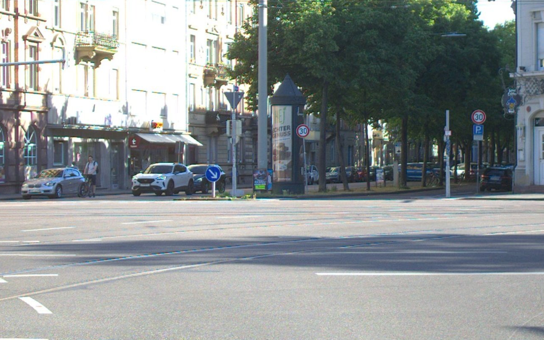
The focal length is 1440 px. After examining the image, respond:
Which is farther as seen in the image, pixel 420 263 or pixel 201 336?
pixel 420 263

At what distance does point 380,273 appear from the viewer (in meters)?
17.3

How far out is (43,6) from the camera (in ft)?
246

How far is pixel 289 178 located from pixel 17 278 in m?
49.2

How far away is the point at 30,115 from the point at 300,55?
14772 millimetres

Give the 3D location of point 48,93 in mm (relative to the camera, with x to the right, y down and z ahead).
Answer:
(-11625, -3954, 75222)

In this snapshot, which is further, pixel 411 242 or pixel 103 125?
pixel 103 125

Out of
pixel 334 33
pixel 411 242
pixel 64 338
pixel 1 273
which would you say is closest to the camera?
pixel 64 338

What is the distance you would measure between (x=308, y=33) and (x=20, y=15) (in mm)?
15215

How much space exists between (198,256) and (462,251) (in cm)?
395

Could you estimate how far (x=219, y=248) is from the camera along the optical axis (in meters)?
21.3

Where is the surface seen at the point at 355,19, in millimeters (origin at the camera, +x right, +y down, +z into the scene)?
(3965, -7138, 69001)

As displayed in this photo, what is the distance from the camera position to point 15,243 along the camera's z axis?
22548 mm

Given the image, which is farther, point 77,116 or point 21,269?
point 77,116

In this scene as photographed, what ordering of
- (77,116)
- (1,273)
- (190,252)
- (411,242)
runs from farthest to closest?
(77,116) → (411,242) → (190,252) → (1,273)

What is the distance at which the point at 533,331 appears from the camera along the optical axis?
1215cm

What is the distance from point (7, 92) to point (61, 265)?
5442 cm

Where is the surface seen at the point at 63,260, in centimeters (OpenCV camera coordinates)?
(-272, 117, 1876)

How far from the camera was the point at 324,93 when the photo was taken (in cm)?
7482

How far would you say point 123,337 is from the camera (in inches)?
441

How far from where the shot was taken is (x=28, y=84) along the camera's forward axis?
73412mm

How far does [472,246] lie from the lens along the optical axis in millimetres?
21650

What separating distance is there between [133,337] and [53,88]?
215 feet
